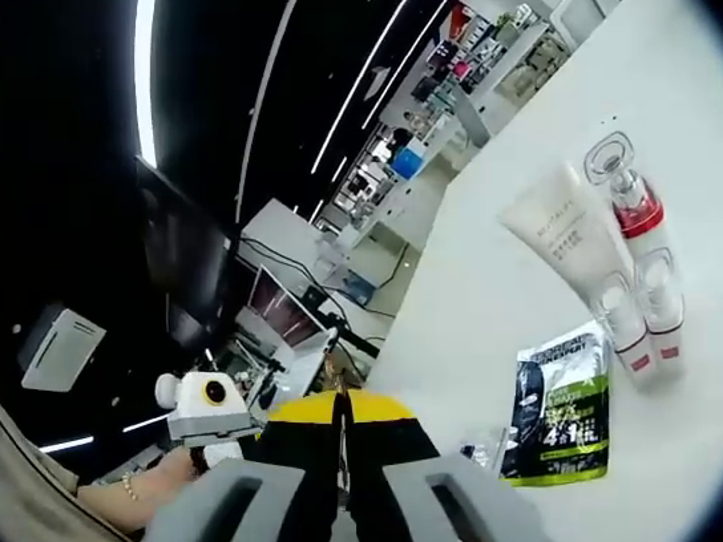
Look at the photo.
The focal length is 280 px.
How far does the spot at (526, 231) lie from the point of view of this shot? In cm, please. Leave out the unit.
14.9
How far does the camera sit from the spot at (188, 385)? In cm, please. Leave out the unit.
20.4
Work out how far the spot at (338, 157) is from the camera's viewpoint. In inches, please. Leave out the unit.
213.9
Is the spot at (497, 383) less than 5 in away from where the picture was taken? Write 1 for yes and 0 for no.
0
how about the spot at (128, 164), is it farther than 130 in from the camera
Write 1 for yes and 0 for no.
0
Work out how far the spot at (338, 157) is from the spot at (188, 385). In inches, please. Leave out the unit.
227.7
